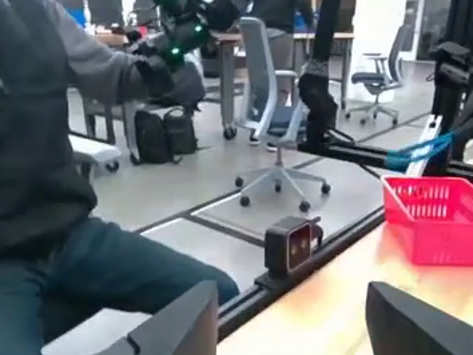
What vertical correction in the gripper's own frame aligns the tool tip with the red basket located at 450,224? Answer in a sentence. Shift 10 centimeters down.
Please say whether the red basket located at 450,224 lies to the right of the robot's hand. yep
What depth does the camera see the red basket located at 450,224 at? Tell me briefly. 45 centimeters.
